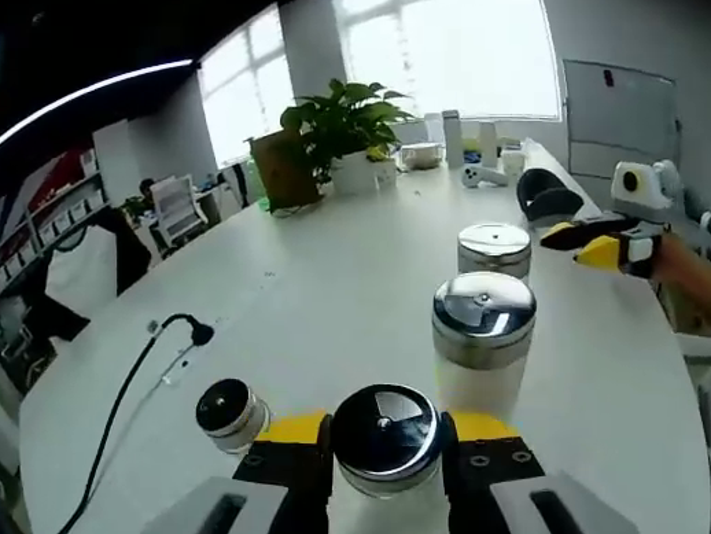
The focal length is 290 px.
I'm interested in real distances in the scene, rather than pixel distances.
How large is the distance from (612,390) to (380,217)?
557 millimetres

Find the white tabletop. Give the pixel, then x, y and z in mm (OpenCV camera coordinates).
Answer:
[353, 275], at (-3, 12, 438)

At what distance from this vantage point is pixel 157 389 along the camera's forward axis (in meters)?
0.296

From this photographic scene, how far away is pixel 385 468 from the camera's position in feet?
0.278

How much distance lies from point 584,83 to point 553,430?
211.7 centimetres

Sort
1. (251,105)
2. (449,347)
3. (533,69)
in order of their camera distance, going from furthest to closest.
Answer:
(251,105), (533,69), (449,347)

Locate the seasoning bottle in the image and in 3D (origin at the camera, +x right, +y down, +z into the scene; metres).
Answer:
(385, 441), at (0.010, 0.066, 0.095)

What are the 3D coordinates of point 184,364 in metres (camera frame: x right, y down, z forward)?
(-0.241, 0.128, 0.333)

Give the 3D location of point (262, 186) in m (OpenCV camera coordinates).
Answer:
(-0.323, -0.279, 0.934)

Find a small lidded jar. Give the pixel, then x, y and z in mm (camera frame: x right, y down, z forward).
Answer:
(234, 413), at (-74, 84, 143)

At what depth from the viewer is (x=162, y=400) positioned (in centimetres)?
27.7

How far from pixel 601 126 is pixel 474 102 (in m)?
1.019

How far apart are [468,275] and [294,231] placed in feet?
1.935

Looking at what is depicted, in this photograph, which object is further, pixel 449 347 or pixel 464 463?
pixel 449 347

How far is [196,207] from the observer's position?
8.421 feet

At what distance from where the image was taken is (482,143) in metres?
0.936

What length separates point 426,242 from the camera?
0.488m

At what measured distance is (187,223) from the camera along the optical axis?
2.518 meters

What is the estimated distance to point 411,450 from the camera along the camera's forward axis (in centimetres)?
8.9

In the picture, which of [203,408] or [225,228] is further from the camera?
[225,228]
